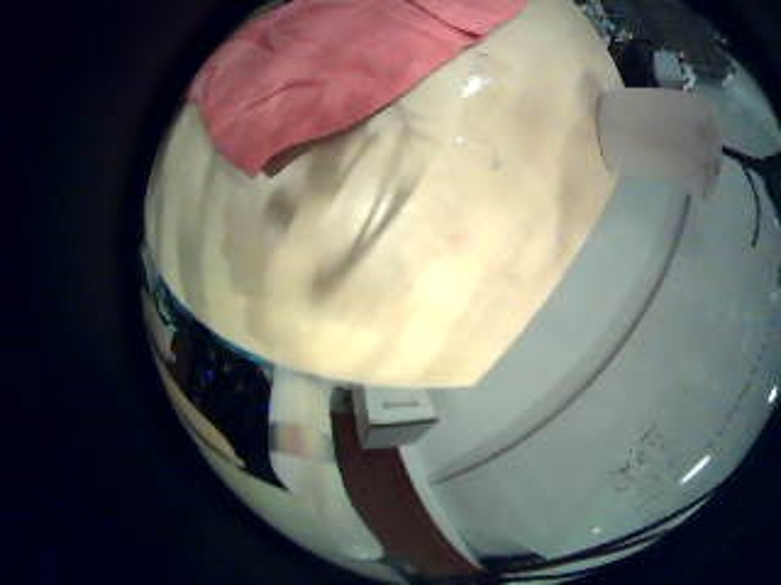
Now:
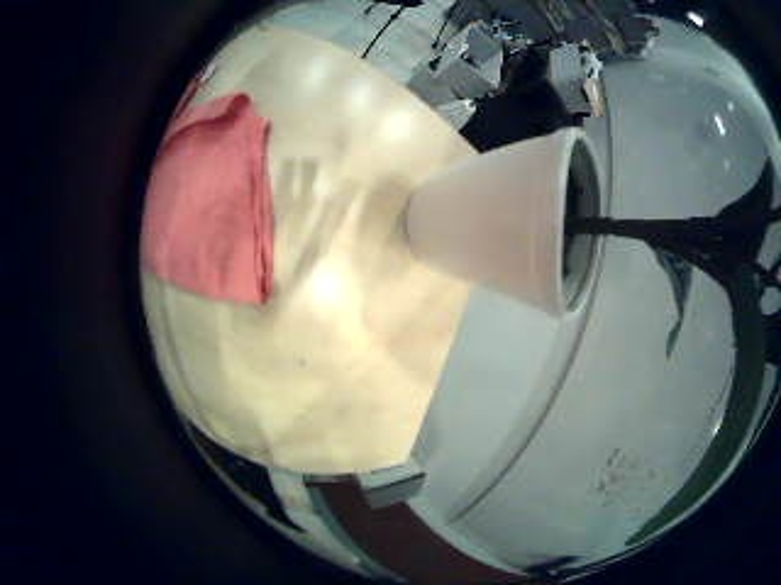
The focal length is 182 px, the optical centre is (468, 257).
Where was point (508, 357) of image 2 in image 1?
[575, 309]
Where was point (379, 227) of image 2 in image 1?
[584, 100]
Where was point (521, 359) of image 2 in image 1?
[588, 313]
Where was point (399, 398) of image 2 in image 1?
[531, 280]
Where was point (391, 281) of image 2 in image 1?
[581, 145]
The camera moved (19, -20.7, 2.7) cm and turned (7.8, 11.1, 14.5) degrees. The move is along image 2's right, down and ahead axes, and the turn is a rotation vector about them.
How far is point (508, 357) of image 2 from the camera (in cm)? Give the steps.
In image 1: (575, 309)
Lens distortion: too large to triangulate
Estimated depth ≈ 68.8 cm
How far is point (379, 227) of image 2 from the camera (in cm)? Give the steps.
In image 1: (584, 100)
Lens distortion: too large to triangulate
Estimated depth ≈ 22.5 cm
